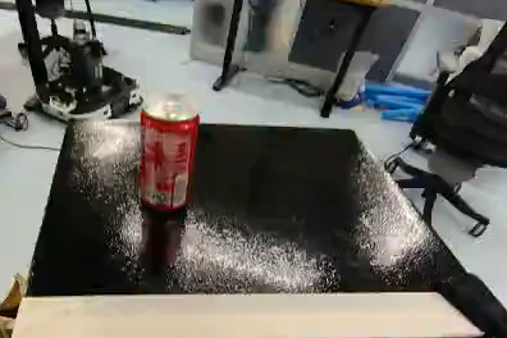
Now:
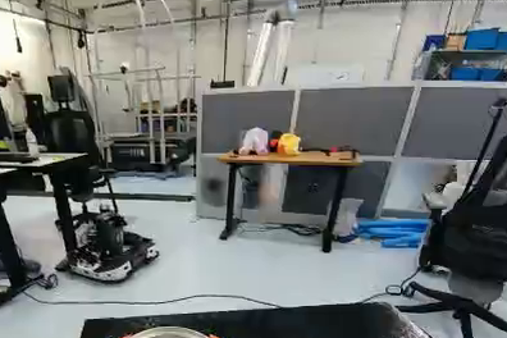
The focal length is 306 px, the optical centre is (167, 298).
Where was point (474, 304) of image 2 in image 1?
[445, 184]
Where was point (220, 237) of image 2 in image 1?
[213, 87]
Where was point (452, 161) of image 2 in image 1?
[480, 21]
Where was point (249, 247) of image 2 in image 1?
[243, 103]
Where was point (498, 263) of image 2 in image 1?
[481, 141]
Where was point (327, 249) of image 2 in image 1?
[325, 114]
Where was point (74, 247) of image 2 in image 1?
[45, 80]
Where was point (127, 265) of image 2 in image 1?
[106, 109]
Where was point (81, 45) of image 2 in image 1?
out of view
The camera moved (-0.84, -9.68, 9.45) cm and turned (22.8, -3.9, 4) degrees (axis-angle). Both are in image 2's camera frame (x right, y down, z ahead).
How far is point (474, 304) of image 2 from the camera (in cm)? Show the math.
In image 1: (445, 184)
Lens distortion: too large to triangulate
Depth ≈ 156.0 cm
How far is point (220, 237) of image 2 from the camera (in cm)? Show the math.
In image 1: (213, 87)
Lens distortion: small
Without the rotation = (213, 87) rotated by (-22.8, 3.9, -4) degrees = (217, 230)
Parallax in y = 230 - 237 = -7 px, too small to triangulate
Depth ≈ 283.7 cm
